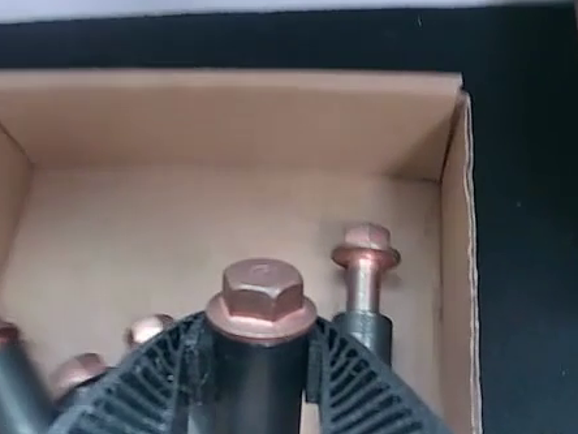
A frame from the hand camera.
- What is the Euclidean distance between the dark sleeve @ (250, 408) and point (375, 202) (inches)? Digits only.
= 4.7
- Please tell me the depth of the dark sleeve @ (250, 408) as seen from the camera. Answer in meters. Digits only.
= 0.118
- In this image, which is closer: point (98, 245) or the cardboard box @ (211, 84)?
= cardboard box @ (211, 84)
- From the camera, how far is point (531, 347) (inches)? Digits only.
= 7.3
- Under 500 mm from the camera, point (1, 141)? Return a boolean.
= True
